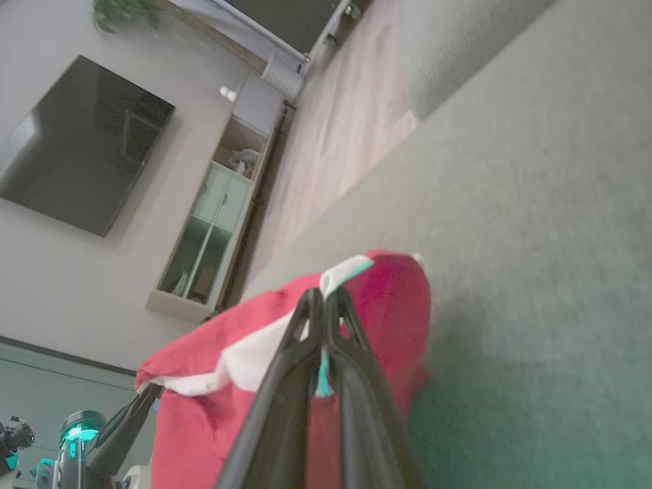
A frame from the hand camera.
[INFO] the spot at pixel (322,117) depth from viewpoint (cm): 217.4
[INFO] the spot at pixel (186,159) depth from viewpoint (cm): 268.4
[INFO] the spot at pixel (96,100) depth from viewpoint (cm): 237.5
[INFO] the spot at pixel (445,280) depth from viewpoint (cm): 17.3
[INFO] the spot at pixel (610,331) depth from viewpoint (cm): 10.3
[INFO] the spot at pixel (451,286) depth from viewpoint (cm): 16.7
